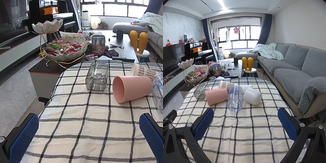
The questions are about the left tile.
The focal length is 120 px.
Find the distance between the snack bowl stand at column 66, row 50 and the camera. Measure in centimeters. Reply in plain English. Relative to the camera, the snack bowl stand at column 66, row 50 sits at a depth of 72.7 cm.
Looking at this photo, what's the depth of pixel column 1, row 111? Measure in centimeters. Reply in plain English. Looking through the camera, pixel column 1, row 111 is about 98.0 cm away.
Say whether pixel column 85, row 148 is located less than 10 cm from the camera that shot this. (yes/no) No
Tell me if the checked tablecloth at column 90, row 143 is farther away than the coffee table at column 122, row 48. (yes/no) No
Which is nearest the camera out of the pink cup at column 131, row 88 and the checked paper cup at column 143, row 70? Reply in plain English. For the pink cup at column 131, row 88 versus the checked paper cup at column 143, row 70, closer to the camera is the pink cup.
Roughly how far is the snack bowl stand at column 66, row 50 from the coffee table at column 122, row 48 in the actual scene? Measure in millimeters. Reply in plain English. The Euclidean distance from the snack bowl stand at column 66, row 50 to the coffee table at column 122, row 48 measures 546 mm.
